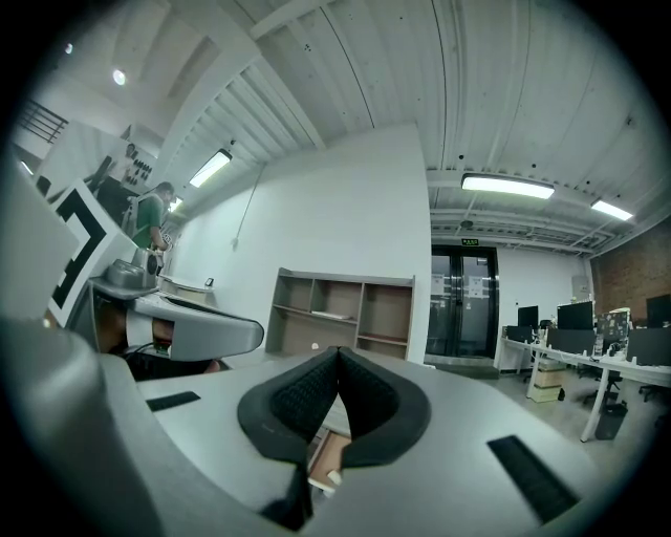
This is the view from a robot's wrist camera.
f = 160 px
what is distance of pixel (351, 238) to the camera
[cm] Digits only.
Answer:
107
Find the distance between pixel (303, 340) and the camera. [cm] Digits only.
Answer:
102
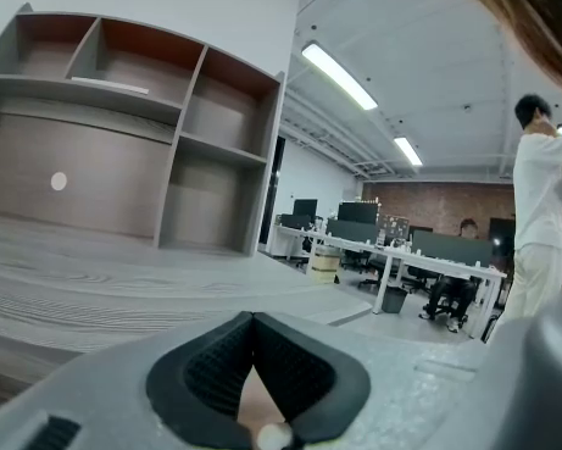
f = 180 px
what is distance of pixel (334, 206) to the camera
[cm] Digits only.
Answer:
495
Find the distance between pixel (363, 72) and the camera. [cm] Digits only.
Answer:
196
